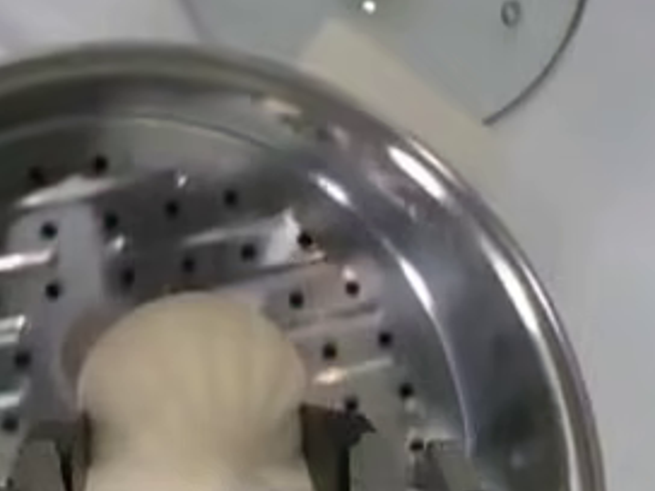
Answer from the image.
For this image, determine the depth of the surface at <39, 460>. Use metres.
approximately 0.169 metres
Estimate the extra distance from the camera to the surface at <504, 145> compared with the surface at <299, 446>. Use metres.
approximately 0.284 metres
What's the length of the vector from the surface at <449, 463> to the surface at <391, 164> (metres)?
approximately 0.127 metres
What depth would a depth sensor at the camera report for the surface at <588, 196> (metres)?
approximately 0.530 metres
how far away is the surface at <504, 145> from the surface at <588, 196>
Use metres.
approximately 0.062 metres
I'd like the distance from the camera to the surface at <449, 463>. Use metres.
approximately 0.182 metres
How far off is the surface at <648, 37> from whoever took this picture (metres)?
approximately 0.564 metres
